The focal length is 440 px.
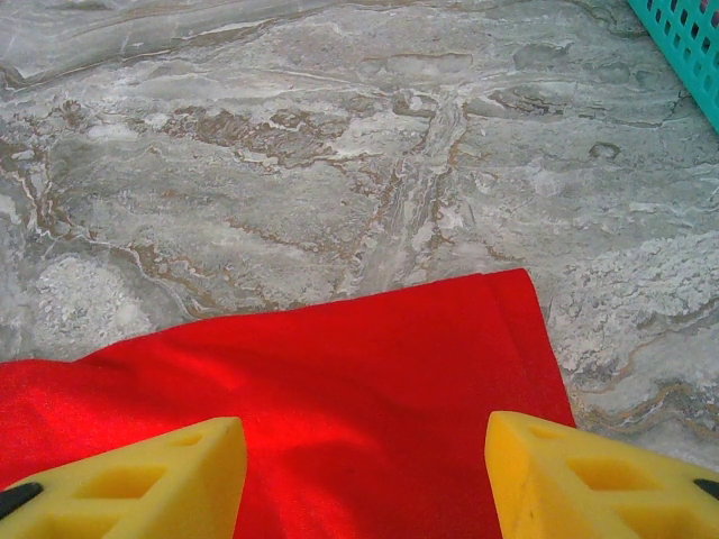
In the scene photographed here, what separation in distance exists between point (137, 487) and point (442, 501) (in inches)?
4.47

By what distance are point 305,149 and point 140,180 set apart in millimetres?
101

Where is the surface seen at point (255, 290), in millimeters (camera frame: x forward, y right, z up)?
(216, -52, -10)

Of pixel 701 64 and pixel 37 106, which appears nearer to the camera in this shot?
pixel 701 64

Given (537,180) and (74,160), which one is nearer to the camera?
(537,180)

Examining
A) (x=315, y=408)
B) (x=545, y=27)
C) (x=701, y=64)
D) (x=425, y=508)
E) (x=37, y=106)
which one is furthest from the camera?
(x=37, y=106)

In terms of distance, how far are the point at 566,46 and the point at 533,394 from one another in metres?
0.21

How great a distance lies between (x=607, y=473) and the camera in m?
0.07

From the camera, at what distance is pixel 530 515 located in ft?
0.23

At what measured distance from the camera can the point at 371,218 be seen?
0.737ft

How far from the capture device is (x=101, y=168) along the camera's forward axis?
27.1cm

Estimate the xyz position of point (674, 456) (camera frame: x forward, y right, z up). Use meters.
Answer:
(0.159, 0.115, -0.068)

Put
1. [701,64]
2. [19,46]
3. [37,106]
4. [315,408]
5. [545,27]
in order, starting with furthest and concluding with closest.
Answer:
[19,46]
[37,106]
[545,27]
[701,64]
[315,408]

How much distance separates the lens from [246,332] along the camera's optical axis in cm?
19.4

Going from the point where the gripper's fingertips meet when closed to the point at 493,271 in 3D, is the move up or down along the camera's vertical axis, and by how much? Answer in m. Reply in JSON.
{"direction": "up", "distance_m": 0.035}

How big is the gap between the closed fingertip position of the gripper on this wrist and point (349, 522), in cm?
8.3

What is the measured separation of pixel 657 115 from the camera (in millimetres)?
226

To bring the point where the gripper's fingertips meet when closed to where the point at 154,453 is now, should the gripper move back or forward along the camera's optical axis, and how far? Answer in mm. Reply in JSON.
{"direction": "back", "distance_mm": 19}

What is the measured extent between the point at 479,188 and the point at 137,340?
18.1 cm

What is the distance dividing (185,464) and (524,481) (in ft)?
0.18

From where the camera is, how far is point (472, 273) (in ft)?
0.66

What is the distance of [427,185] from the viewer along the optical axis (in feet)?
0.75

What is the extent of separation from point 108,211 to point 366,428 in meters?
0.20

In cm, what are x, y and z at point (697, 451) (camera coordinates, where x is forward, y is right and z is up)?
(15.8, 12.2, -6.6)

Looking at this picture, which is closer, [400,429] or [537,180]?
[400,429]

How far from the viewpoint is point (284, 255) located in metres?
0.22

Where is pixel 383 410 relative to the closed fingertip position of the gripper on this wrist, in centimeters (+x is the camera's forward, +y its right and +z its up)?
(8.2, 0.8, -2.1)
